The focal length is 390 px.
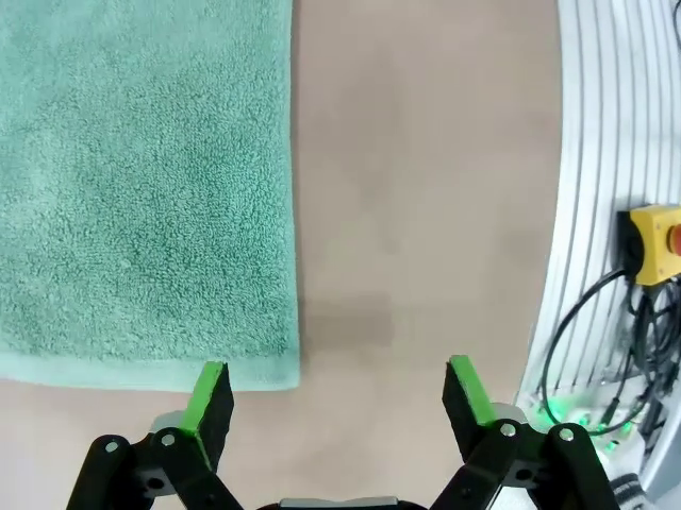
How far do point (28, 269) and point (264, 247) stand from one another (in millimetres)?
124

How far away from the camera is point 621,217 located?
13.45 inches

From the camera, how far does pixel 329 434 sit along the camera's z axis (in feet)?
0.636

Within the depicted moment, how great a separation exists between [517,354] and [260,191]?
163 mm

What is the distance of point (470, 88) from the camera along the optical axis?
0.160 m

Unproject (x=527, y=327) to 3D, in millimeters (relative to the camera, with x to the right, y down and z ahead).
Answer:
(104, 37, 196)

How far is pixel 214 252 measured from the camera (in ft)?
0.528

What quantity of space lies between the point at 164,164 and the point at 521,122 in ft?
0.548

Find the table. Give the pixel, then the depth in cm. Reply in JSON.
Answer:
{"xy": [426, 160], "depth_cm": 16.5}

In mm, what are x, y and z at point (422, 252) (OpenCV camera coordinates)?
(38, -4, 176)

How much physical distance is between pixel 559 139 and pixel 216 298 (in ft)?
0.613

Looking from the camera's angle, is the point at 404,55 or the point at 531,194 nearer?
the point at 404,55

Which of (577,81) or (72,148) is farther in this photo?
(577,81)

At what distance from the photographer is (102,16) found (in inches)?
4.97

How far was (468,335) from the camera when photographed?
0.626 feet

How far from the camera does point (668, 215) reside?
295 mm

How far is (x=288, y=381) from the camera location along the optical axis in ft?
0.598

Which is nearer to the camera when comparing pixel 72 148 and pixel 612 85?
pixel 72 148
